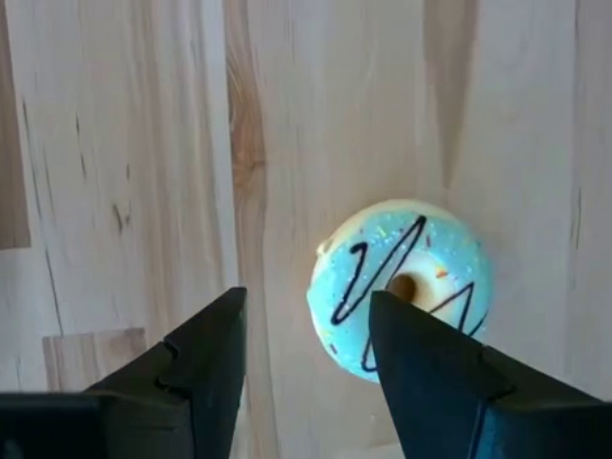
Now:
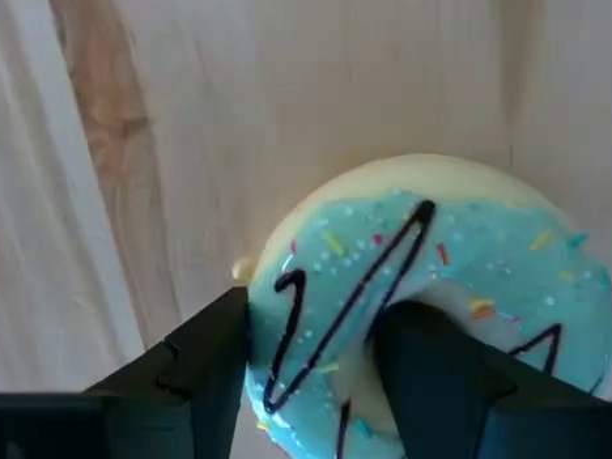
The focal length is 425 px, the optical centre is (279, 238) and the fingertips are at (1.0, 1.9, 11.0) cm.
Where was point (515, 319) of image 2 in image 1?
[456, 279]
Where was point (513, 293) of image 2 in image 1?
[455, 265]
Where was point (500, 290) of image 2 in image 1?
[450, 263]
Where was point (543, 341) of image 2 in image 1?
[466, 291]
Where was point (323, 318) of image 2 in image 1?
[372, 270]
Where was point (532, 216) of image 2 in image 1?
[463, 229]
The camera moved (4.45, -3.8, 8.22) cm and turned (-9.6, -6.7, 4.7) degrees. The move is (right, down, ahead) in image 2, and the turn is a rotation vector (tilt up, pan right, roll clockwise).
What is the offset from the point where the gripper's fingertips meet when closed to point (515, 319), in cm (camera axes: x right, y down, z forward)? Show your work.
Same point in image 1: (456, 279)
Lens distortion: small
Without the rotation = (456, 279) rotated by (9.6, 6.7, -4.7) degrees = (518, 190)
Parallax in y = 190 - 319 = -129 px
Pixels from centre = 190 - 238 = -48 px
Depth = (focal length × move down - pixels from centre × move ahead) / parallax = (425 × (-3.8) - (-48) × 8.22) / (-129) = (-1615 - (-394.56)) / (-129) = -1220.44 / (-129) = 9.5 cm
Right of the camera = (x - centre x) × depth / focal length = (515 - 279) × 9.5 / 425 = 5.3 cm
Down from the camera = (y - centre y) × depth / focal length = (319 - 238) × 9.5 / 425 = 1.8 cm
Offset = (right, down, depth) - fingertips = (5.3, 1.8, 9.5) - (1.0, 1.9, 11.0) = (4.3, -0.1, -1.5) cm
Would closing now pinch that exact spot? maybe
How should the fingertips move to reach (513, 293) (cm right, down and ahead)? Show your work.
Same point in image 1: (455, 265)
Lens distortion: small
Without the rotation = (455, 265) rotated by (9.6, 6.7, -4.7) degrees = (517, 175)
Parallax in y = 175 - 293 = -118 px
Pixels from centre = 175 - 238 = -63 px
Depth = (focal length × move down - pixels from centre × move ahead) / parallax = (425 × (-3.8) - (-63) × 8.22) / (-118) = (-1615 - (-517.86)) / (-118) = -1097.14 / (-118) = 9.3 cm
Right of the camera = (x - centre x) × depth / focal length = (513 - 279) × 9.3 / 425 = 5.1 cm
Down from the camera = (y - centre y) × depth / focal length = (293 - 238) × 9.3 / 425 = 1.2 cm
Offset = (right, down, depth) - fingertips = (5.1, 1.2, 9.3) - (1.0, 1.9, 11.0) = (4.1, -0.7, -1.7) cm
Would closing now pinch that exact spot? maybe
